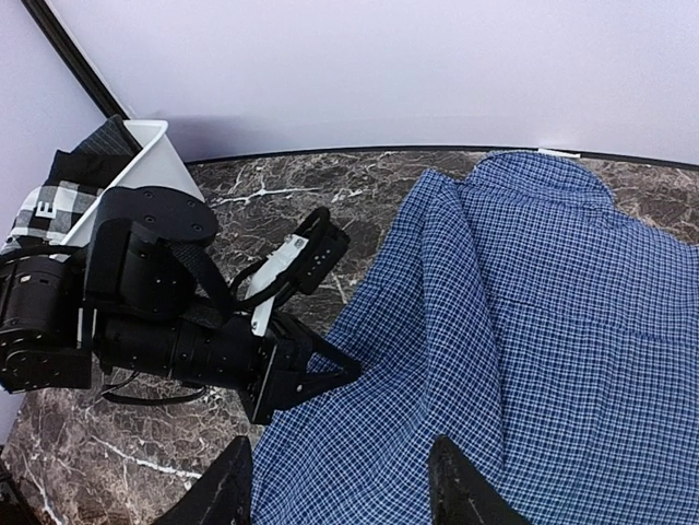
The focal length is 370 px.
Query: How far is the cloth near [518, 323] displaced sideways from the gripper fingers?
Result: 16.5 centimeters to the right
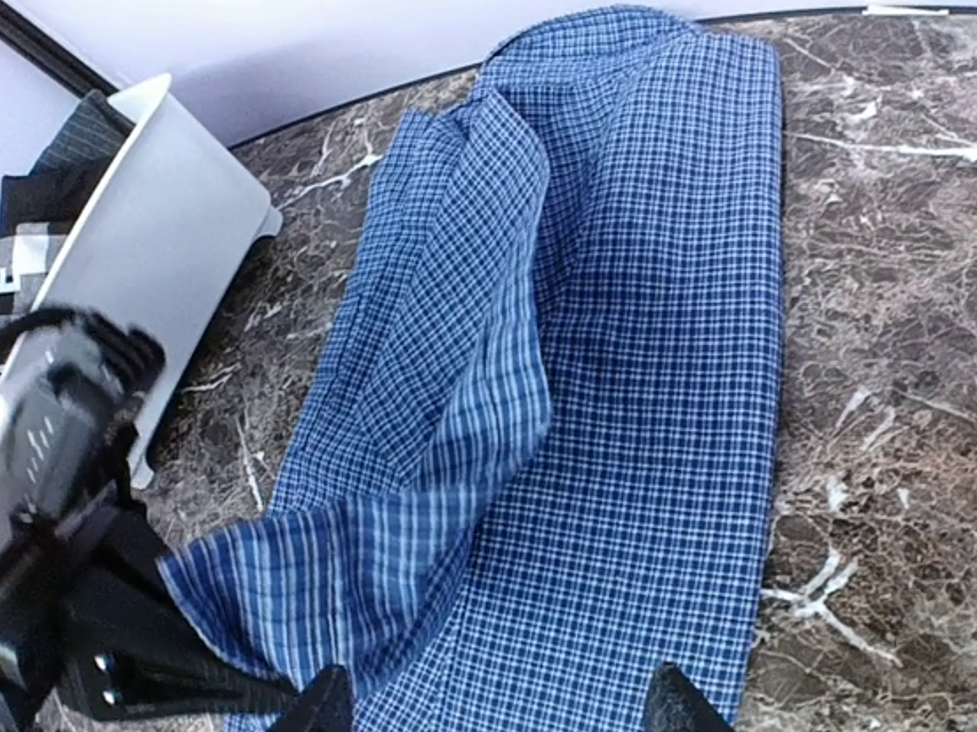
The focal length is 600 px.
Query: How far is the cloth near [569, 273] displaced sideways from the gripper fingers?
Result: 3.7 centimeters to the right
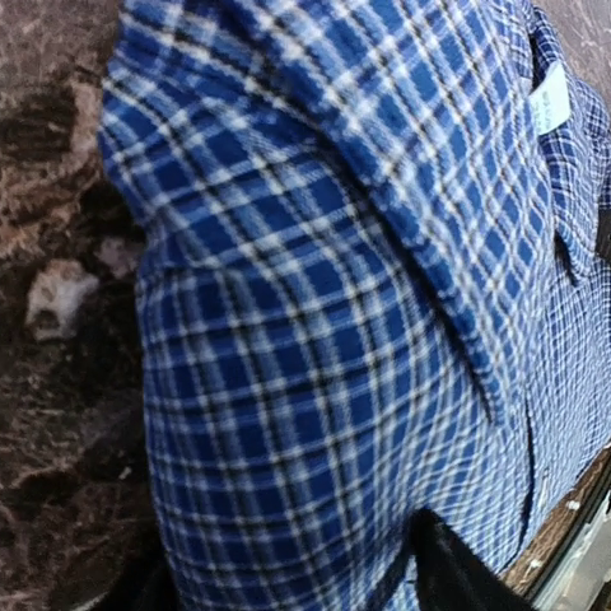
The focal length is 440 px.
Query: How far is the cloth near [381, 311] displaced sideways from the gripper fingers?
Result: 1.1 centimeters to the right
